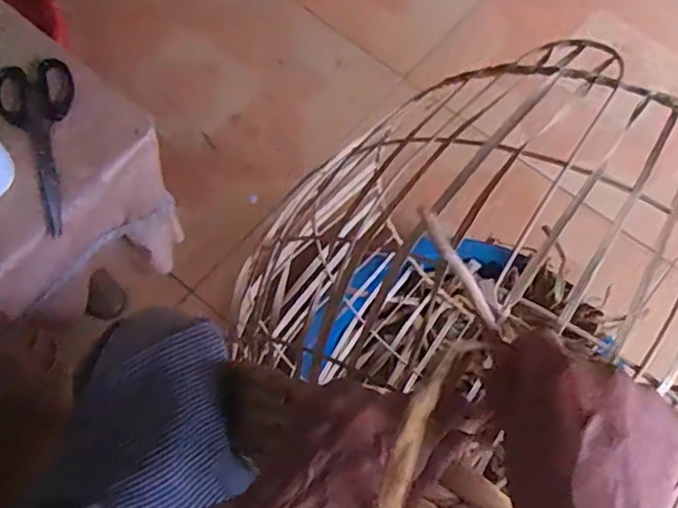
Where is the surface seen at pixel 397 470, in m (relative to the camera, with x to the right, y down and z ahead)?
(0.029, 0.109, 0.294)

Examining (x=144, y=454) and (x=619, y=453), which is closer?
(x=619, y=453)

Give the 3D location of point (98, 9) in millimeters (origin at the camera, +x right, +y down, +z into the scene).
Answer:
(-438, -432, 1097)

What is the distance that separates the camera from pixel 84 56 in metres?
1.10

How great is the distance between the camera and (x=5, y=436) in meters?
0.68

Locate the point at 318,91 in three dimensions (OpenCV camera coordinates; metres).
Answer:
(-0.047, -0.307, 1.210)

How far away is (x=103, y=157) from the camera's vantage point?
0.59 m

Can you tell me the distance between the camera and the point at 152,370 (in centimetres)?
45.9

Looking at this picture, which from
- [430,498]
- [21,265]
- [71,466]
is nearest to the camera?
[430,498]

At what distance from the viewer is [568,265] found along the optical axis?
883mm

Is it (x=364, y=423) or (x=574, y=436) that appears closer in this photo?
(x=574, y=436)

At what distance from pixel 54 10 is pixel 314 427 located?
861mm

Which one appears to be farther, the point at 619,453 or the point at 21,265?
the point at 21,265

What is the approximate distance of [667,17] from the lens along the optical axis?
4.196 ft

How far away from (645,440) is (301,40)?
42.31 inches

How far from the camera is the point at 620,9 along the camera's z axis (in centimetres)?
131.5

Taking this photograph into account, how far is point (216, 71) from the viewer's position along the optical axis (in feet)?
3.89

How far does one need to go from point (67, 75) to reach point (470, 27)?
920 millimetres

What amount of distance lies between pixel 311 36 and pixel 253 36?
0.375ft

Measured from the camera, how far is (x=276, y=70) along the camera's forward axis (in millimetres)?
1211

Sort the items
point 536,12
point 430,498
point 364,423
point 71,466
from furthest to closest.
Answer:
1. point 536,12
2. point 71,466
3. point 430,498
4. point 364,423

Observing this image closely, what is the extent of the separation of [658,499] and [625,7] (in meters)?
1.25

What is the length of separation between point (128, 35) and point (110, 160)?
0.65 metres
